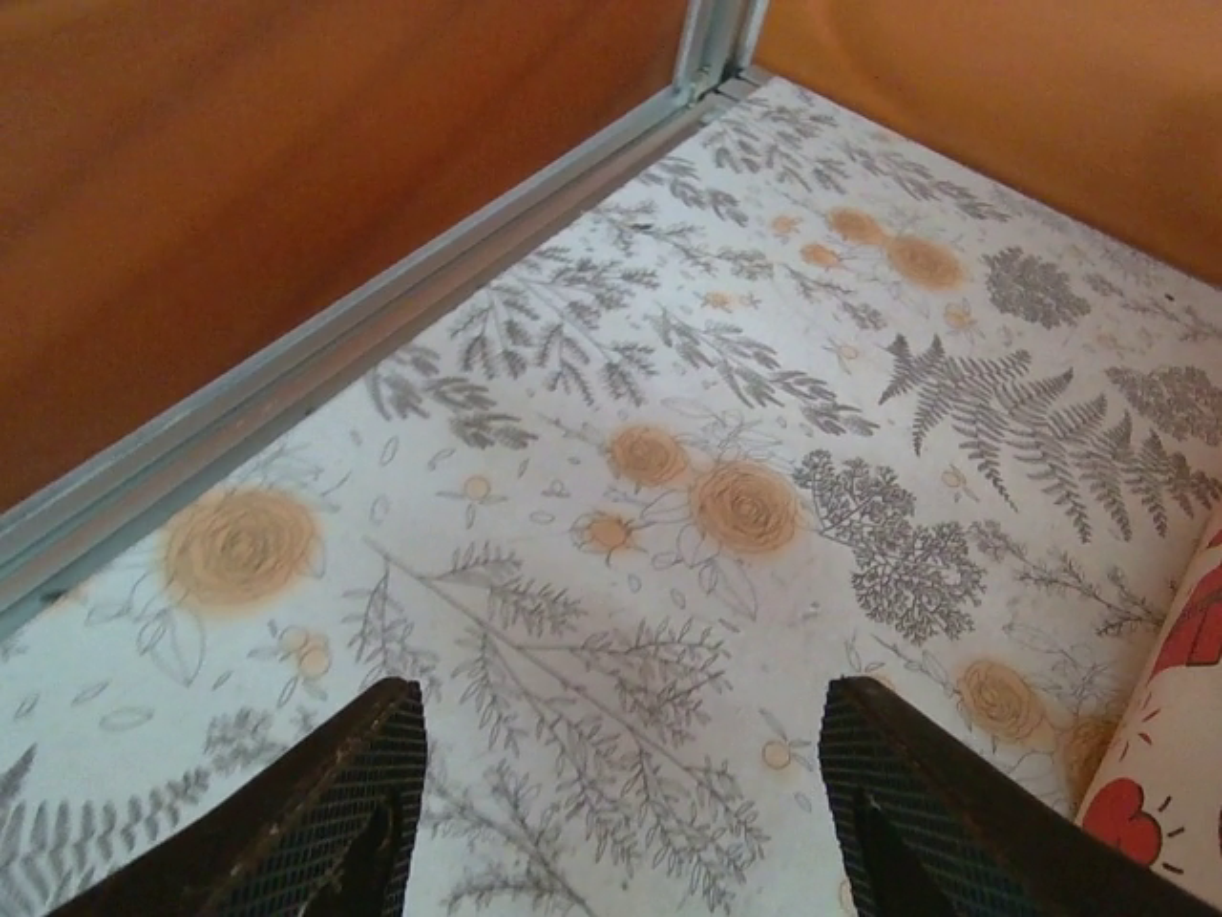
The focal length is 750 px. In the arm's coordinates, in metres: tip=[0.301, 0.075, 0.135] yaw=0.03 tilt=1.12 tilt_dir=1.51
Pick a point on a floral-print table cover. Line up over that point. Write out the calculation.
Floral-print table cover: at (825, 409)
Going straight down, the gripper lands at: (534, 870)
Gap right in the picture ~ 0.111 m
Gap up in the picture ~ 0.174 m
Picture right, in the arm's axes = (cos(yaw), sin(yaw)) = (cos(0.03), sin(0.03)) = (1.000, 0.030)
Picture up, in the arm's axes = (-sin(yaw), cos(yaw)) = (-0.030, 1.000)
Move = gap right * picture right + gap up * picture up = 0.111 * (1.000, 0.030) + 0.174 * (-0.030, 1.000) = (0.106, 0.177) m
Goal = tip + move = (0.301, 0.075) + (0.106, 0.177) = (0.407, 0.252) m
Length of the move = sqrt(0.106**2 + 0.177**2) = 0.206 m
Lined up to begin with (within 0.02 m)? 0.206 >= 0.02, so no
